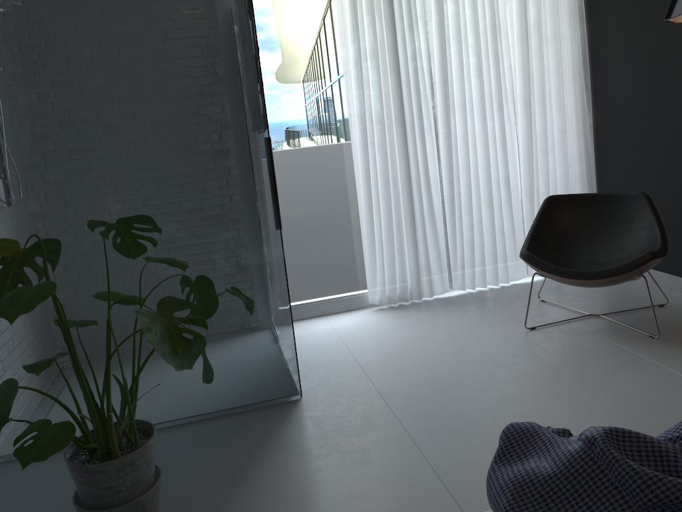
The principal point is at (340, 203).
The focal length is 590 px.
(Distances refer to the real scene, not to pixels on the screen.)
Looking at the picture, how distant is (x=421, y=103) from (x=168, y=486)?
2.75 metres

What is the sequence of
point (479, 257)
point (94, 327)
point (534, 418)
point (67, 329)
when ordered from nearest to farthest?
point (67, 329) < point (534, 418) < point (94, 327) < point (479, 257)

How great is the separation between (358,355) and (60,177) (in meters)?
1.80

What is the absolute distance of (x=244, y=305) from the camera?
9.04ft

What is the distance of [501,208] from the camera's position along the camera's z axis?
13.9ft

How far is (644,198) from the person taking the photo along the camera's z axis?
3511mm

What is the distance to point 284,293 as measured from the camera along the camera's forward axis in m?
2.79

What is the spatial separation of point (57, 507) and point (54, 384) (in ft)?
1.85

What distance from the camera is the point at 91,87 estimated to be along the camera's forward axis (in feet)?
8.25

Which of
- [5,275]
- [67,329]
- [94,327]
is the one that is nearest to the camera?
[67,329]

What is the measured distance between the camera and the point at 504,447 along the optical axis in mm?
1220

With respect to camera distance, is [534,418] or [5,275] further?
[534,418]

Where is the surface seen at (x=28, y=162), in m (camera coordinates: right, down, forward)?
(-1.32, -0.17, 2.49)

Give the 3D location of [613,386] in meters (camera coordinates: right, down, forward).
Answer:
(1.22, 0.82, 2.63)

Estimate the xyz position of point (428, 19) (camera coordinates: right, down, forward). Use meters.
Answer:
(0.59, -1.25, 3.99)

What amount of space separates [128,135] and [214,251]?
635 mm

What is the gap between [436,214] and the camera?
4.16 metres

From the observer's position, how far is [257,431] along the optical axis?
8.50 ft

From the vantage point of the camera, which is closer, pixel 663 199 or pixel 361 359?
pixel 361 359

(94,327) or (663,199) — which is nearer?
(94,327)

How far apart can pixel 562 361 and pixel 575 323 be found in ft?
1.83

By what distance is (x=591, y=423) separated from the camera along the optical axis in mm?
2344

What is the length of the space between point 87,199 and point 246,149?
2.37 ft
